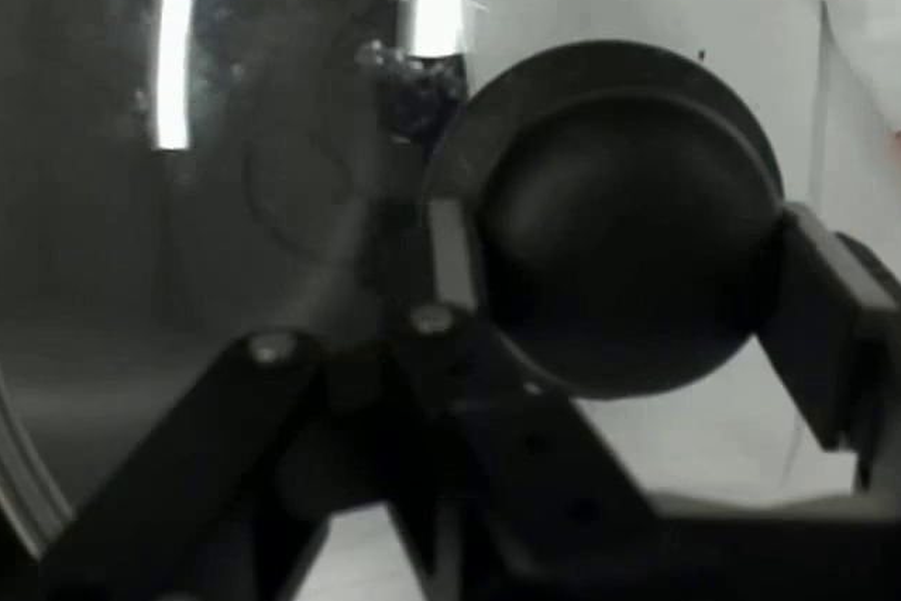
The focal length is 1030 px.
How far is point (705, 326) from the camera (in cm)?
15.4
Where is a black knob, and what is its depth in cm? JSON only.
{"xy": [618, 196], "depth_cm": 15.3}
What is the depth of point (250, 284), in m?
0.210
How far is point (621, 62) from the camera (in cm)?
16.7
